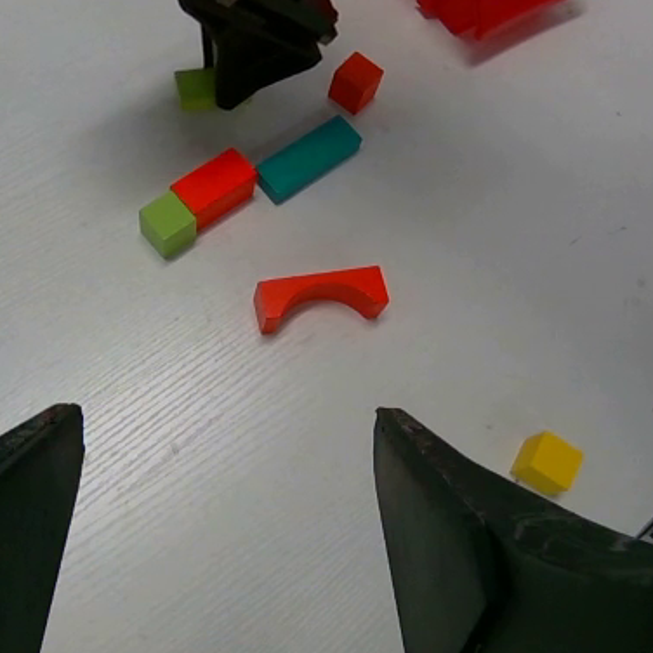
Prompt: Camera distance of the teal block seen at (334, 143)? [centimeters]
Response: 45.2

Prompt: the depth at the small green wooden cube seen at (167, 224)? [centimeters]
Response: 40.2

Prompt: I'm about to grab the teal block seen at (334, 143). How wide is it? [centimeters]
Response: 2.9

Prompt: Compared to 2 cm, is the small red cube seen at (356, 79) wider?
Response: Yes.

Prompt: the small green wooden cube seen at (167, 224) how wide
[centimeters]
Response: 2.9

